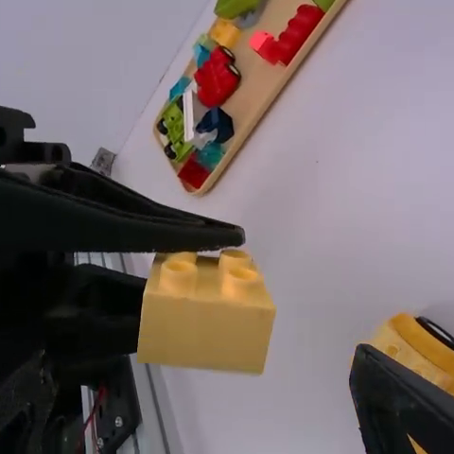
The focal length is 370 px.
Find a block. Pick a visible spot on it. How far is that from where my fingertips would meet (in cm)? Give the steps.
Where the fingertips would meet: pixel (201, 367), depth ≈ 9.5 cm
Block: pixel (207, 326), depth ≈ 9.2 cm
Forward = object depth − fingertip depth = 9.2 − 9.5 = -0.3 cm
Right of the fingertips ≈ 0.1 cm
Down from the fingertips ≈ -1.1 cm
Total distance = √(forward² + right² + down²) = √((-0.3)² + 0.1² + (-1.1)²) = 1.1 cm
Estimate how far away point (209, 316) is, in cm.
9.1
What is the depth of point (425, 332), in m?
0.20
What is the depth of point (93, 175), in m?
0.14
